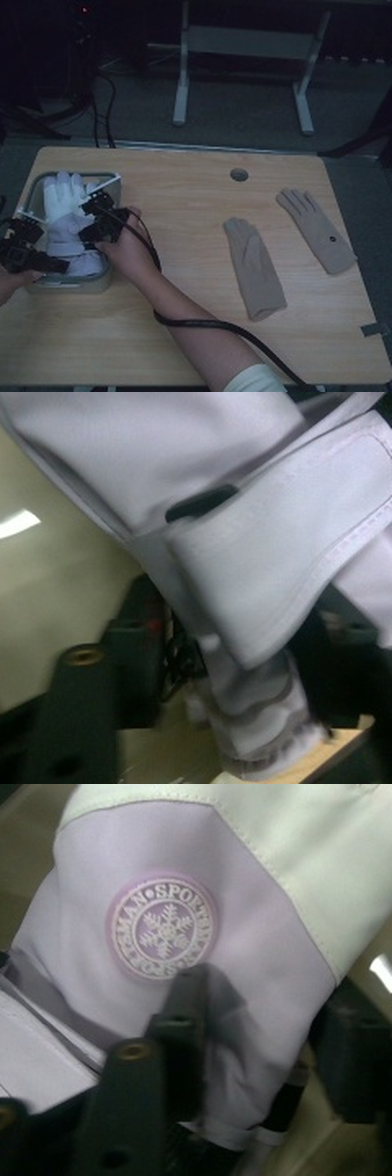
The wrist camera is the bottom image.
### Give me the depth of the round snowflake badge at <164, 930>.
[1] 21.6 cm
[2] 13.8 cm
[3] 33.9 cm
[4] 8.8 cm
[4]

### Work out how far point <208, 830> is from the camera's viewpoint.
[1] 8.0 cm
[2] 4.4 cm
[1]

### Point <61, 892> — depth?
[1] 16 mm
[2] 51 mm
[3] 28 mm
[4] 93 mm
[4]

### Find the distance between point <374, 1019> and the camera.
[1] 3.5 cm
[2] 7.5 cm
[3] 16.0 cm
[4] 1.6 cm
[2]

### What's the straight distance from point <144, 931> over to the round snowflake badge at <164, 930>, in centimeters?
0.5 cm

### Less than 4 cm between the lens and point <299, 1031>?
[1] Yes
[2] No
[2]

